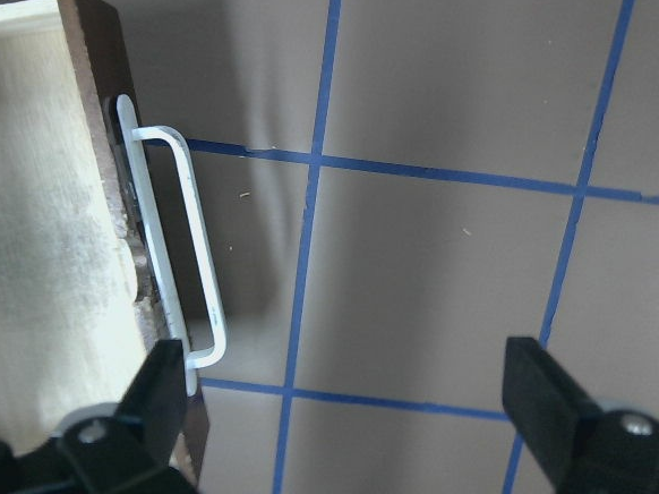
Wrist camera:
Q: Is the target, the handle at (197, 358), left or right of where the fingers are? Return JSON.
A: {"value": "left"}
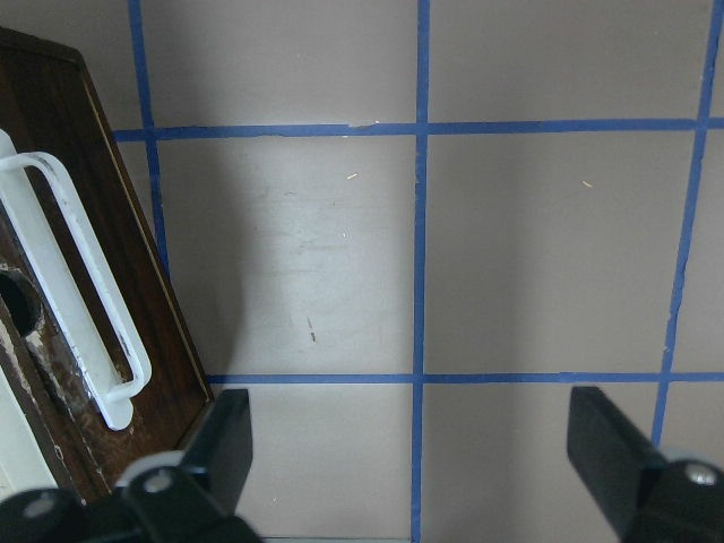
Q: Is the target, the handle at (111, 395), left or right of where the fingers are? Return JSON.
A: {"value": "left"}
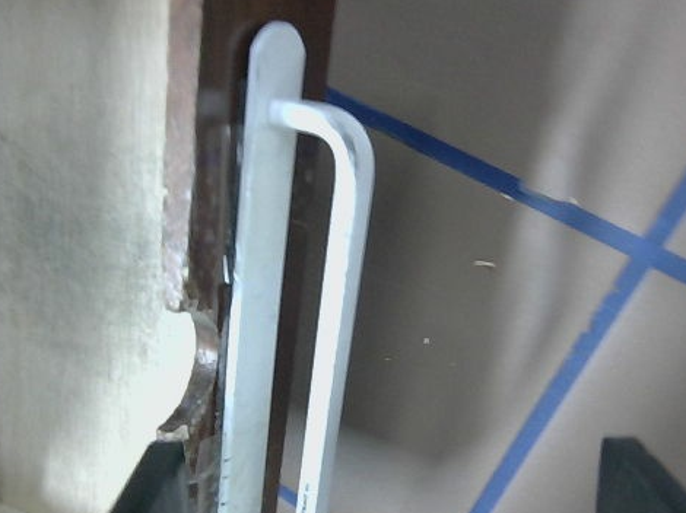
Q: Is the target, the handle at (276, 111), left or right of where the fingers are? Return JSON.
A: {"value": "left"}
